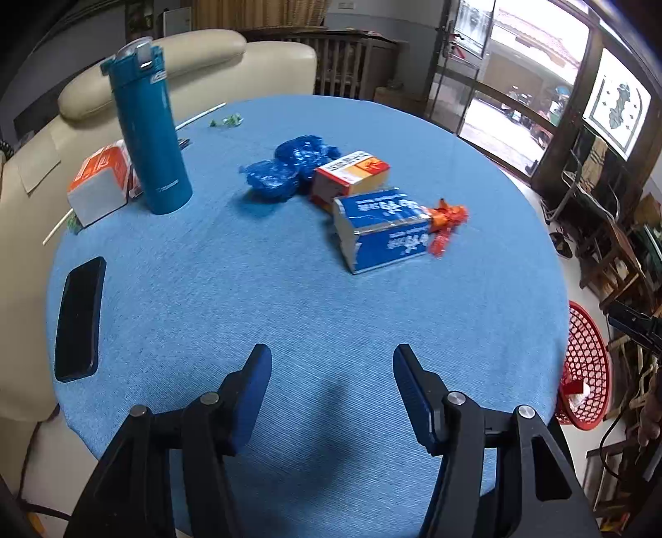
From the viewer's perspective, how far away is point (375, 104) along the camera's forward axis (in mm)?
594

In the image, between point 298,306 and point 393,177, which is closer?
point 298,306

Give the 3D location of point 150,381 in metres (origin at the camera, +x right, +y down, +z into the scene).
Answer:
(-0.148, 0.080, 0.160)

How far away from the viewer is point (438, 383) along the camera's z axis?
0.272 ft

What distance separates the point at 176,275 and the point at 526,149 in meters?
3.16

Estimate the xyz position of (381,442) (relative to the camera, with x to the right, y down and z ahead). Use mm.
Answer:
(37, 115, 157)

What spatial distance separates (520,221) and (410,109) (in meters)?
1.92

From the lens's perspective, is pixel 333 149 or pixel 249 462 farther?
pixel 333 149

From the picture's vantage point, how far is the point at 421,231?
0.25m

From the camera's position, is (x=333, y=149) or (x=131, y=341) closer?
(x=131, y=341)

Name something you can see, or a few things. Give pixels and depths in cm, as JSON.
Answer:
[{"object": "blue desk", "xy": [248, 289], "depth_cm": 22.0}]

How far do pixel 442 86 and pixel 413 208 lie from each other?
170.7 centimetres

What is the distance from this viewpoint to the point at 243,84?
1.790 ft

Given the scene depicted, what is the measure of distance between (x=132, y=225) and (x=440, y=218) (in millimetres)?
388

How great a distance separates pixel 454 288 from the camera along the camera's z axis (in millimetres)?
242

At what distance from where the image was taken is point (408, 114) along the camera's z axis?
574 millimetres

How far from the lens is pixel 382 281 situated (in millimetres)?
238

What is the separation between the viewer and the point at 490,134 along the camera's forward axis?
2.03 metres
